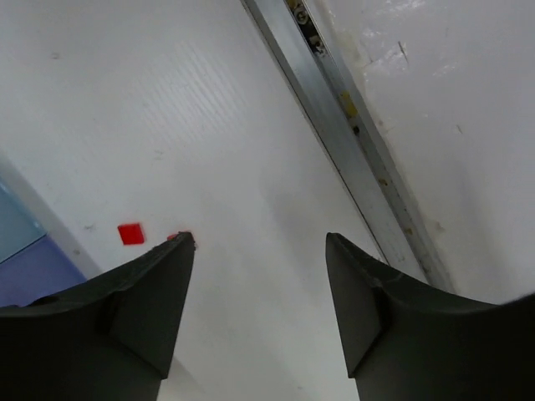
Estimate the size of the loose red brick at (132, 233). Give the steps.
Physical size ≈ 1.9 cm
Edges: (120, 235), (144, 233)
Size in the image = √((144 − 120)² + (235 − 233)²) = 24 px
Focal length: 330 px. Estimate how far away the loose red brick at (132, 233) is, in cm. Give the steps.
Depth = focal length × physical size / size in the image = 330 × 1.9 / 24 = 26.1 cm
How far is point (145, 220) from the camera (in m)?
0.24
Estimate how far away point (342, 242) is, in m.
0.13
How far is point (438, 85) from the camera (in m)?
0.18
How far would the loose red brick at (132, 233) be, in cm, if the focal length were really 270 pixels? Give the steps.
Depth = focal length × physical size / size in the image = 270 × 1.9 / 24 = 21.4 cm
